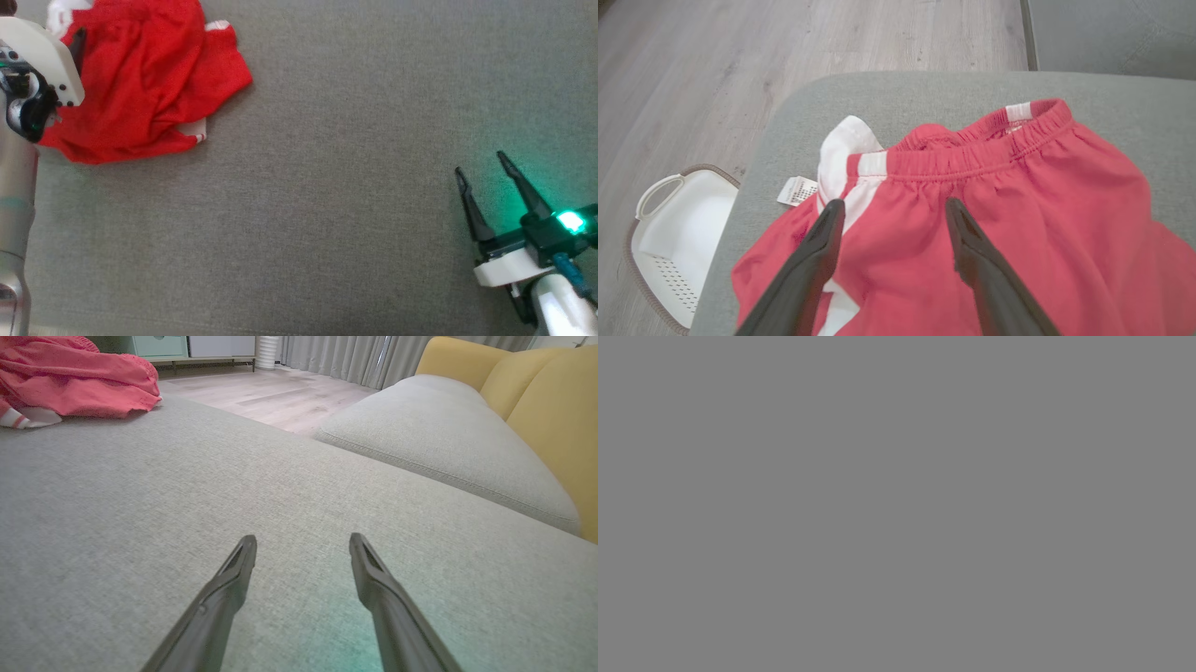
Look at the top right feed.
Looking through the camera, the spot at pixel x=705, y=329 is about 0.20 metres away.
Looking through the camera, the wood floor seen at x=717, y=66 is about 0.96 metres away.
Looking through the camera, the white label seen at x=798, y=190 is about 0.24 metres away.
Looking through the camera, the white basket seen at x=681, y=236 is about 0.52 metres away.
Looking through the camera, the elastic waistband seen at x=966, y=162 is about 0.19 metres away.
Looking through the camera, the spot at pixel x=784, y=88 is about 0.86 metres away.
